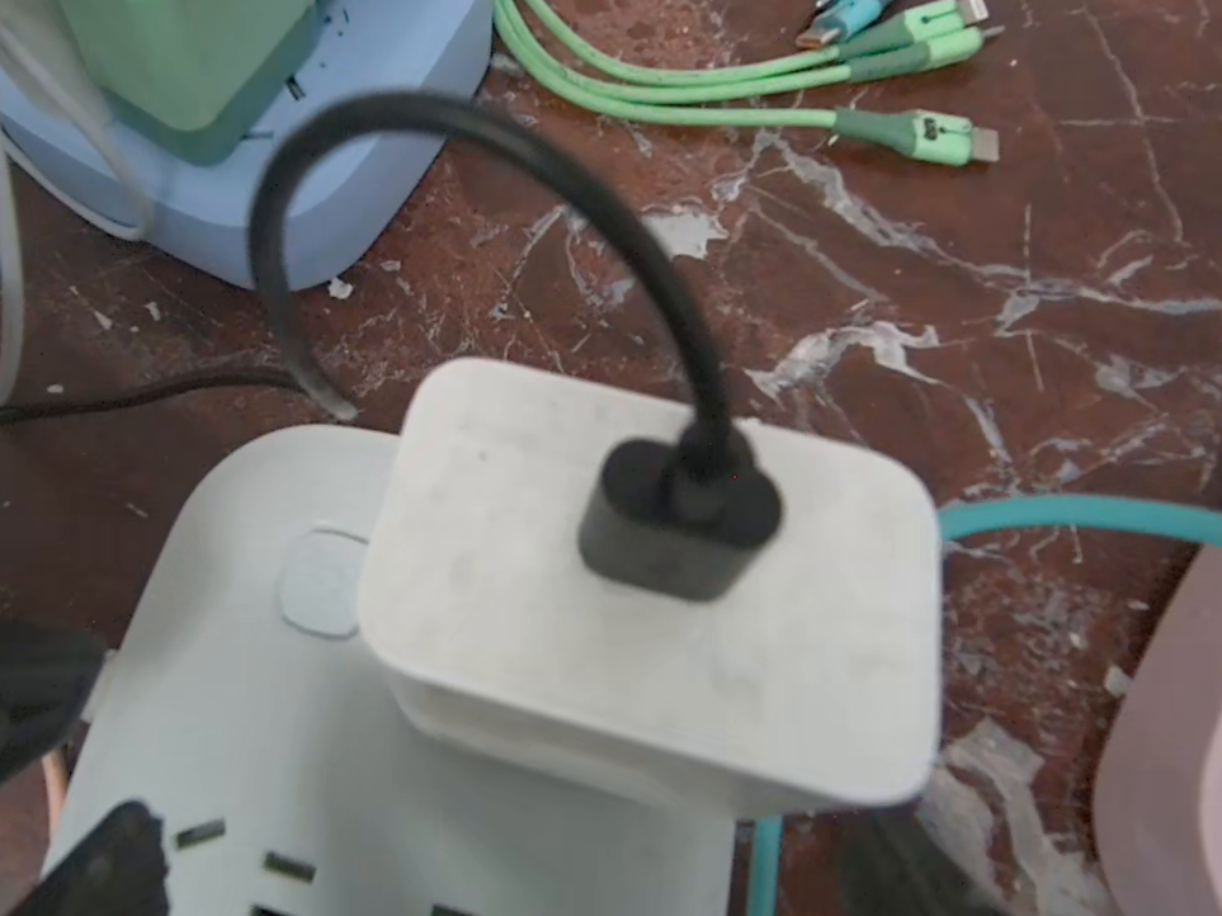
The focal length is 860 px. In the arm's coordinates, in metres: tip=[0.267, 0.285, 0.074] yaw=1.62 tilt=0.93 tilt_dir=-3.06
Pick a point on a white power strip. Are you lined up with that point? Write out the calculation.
White power strip: at (361, 905)
Going straight down, the gripper lands at: (495, 837)
Gap right in the image ≈ -0.019 m
Gap up in the image ≈ -0.007 m
Image right, in the arm's axes = (cos(yaw), sin(yaw)) = (cos(1.62), sin(1.62)) = (-0.049, 0.999)
Image up, in the arm's axes = (-sin(yaw), cos(yaw)) = (-0.999, -0.049)
Move = gap right · image right + gap up · image up = -0.019 · (-0.049, 0.999) + (-0.007) · (-0.999, -0.049) = (0.008, -0.019) m
Target = tip + move = (0.267, 0.285) + (0.008, -0.019) = (0.275, 0.266) m
Distance to move = √(0.008² + (-0.019)²) = 0.021 m
Lined up (within 0.02 m)? 0.021 ≥ 0.02, so no
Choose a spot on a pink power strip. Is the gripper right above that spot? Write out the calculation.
Pink power strip: at (1217, 708)
Going straight down, the gripper lands at: (495, 837)
Gap right in the image ≈ 0.111 m
Gap up in the image ≈ 0.016 m
Image right, in the arm's axes = (cos(yaw), sin(yaw)) = (cos(1.62), sin(1.62)) = (-0.049, 0.999)
Image up, in the arm's axes = (-sin(yaw), cos(yaw)) = (-0.999, -0.049)
Move = gap right · image right + gap up · image up = 0.111 · (-0.049, 0.999) + 0.016 · (-0.999, -0.049) = (-0.021, 0.110) m
Target = tip + move = (0.267, 0.285) + (-0.021, 0.110) = (0.246, 0.395) m
Distance to move = √((-0.021)² + 0.110²) = 0.112 m
Lined up (within 0.02 m)? 0.112 ≥ 0.02, so no
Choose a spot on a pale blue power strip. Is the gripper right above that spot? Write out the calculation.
Pale blue power strip: at (446, 10)
Going straight down, the gripper lands at: (495, 837)
Gap right in the image ≈ -0.010 m
Gap up in the image ≈ 0.151 m
Image right, in the arm's axes = (cos(yaw), sin(yaw)) = (cos(1.62), sin(1.62)) = (-0.049, 0.999)
Image up, in the arm's axes = (-sin(yaw), cos(yaw)) = (-0.999, -0.049)
Move = gap right · image right + gap up · image up = -0.010 · (-0.049, 0.999) + 0.151 · (-0.999, -0.049) = (-0.150, -0.017) m
Target = tip + move = (0.267, 0.285) + (-0.150, -0.017) = (0.117, 0.268) m
Distance to move = √((-0.150)² + (-0.017)²) = 0.151 m
Lined up (within 0.02 m)? 0.151 ≥ 0.02, so no
